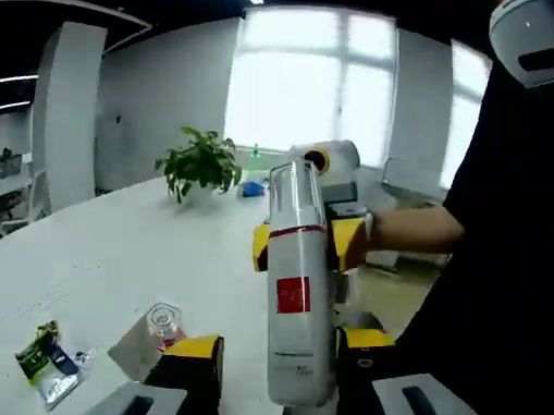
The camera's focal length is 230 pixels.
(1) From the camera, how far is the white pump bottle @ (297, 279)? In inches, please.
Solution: 3.8 in
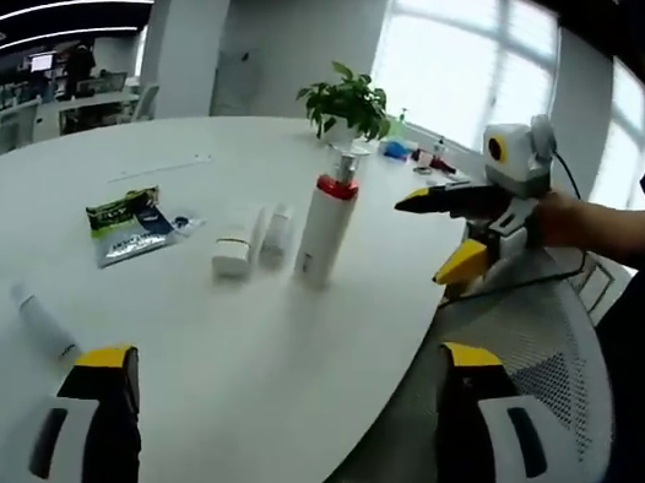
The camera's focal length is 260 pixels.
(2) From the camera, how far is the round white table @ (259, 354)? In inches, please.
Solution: 8.7 in
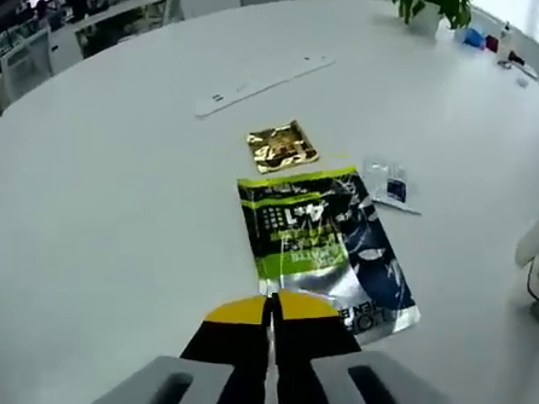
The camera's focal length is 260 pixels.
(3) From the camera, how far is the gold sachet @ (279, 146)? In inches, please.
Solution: 10.6 in
